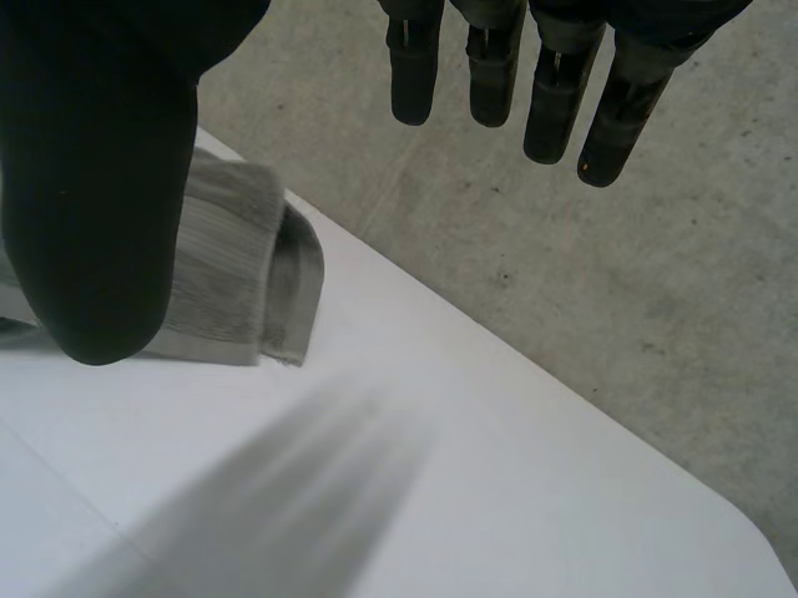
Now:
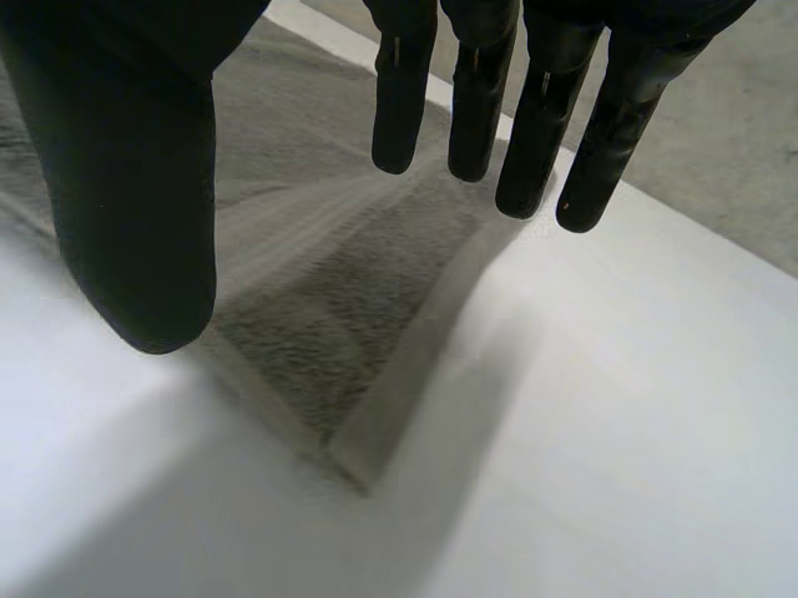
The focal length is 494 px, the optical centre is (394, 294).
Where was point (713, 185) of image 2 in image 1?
[589, 362]
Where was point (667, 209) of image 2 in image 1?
[552, 381]
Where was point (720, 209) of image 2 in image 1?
[594, 384]
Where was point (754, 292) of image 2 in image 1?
[620, 469]
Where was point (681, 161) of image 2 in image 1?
[563, 340]
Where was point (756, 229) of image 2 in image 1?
[623, 404]
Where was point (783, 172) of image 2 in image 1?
[641, 359]
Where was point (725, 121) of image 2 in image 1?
[596, 312]
